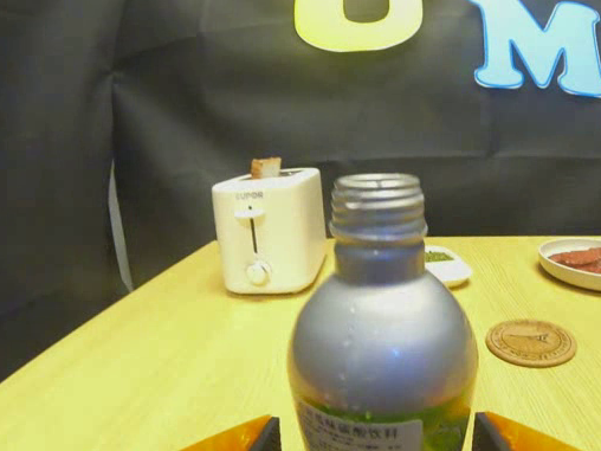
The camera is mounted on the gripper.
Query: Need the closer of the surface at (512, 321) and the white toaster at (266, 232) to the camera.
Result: surface at (512, 321)
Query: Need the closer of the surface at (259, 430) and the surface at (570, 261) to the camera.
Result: surface at (259, 430)
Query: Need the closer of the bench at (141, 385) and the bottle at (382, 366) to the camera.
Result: bottle
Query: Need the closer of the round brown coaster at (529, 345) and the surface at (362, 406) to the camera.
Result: surface at (362, 406)
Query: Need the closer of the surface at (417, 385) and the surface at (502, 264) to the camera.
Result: surface at (417, 385)
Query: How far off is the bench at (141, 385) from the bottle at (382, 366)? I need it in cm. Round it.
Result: 30
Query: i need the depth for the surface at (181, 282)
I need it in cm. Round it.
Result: 57
